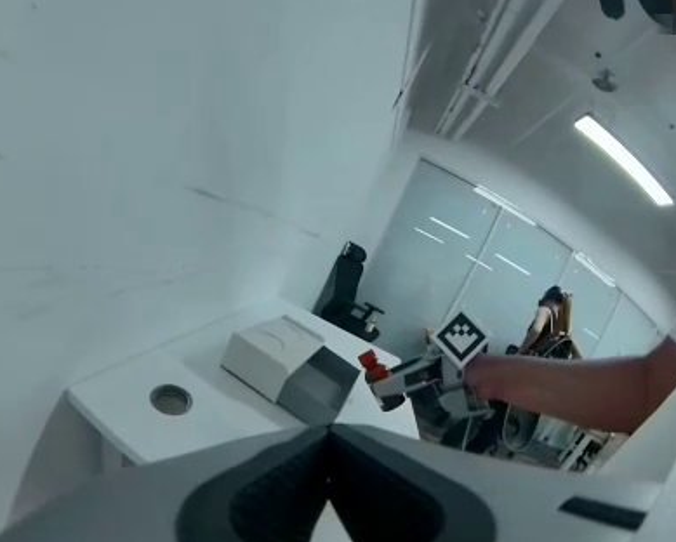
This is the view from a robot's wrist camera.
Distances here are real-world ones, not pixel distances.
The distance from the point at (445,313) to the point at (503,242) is 1.05 metres.
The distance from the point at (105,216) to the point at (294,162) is 0.52 metres.
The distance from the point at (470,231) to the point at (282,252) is 2.55 metres.
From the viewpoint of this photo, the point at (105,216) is 0.23 metres away.
